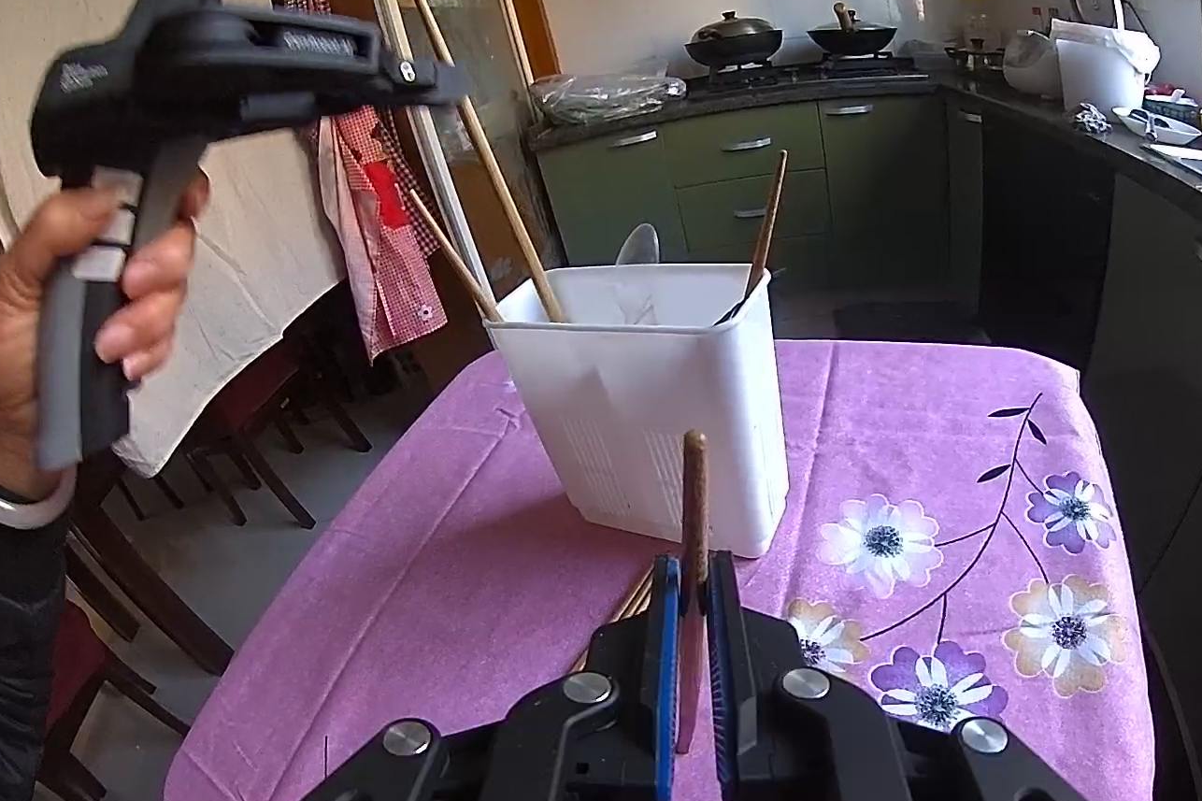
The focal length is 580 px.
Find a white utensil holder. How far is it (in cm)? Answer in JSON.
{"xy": [641, 419], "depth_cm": 28.3}
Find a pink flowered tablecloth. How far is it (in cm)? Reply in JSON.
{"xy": [950, 419], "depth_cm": 38.7}
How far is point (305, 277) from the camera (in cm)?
106.7
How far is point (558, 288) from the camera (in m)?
0.324
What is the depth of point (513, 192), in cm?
151.5
